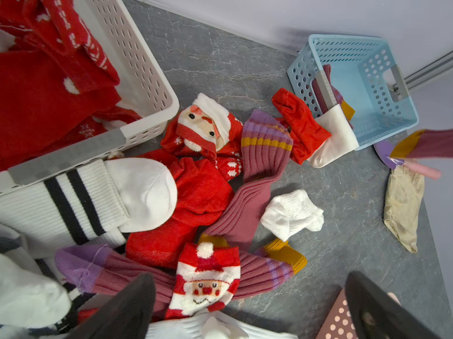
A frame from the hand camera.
1. Moving rightward in the image from the white snowflake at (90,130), is the gripper heading away from or toward the Santa sock at (309,135)?
toward
2. Would pushing the white snowflake to the right, as seen from the camera, move it toward the Santa sock at (309,135)?
yes
3. Which side of the image has the white basket at (145,89) in it, left or right?
left
4. Advising a photographer using on-camera flash on two matching objects: which risks being overexposed, the Santa sock at (309,135) or the white snowflake?
the white snowflake
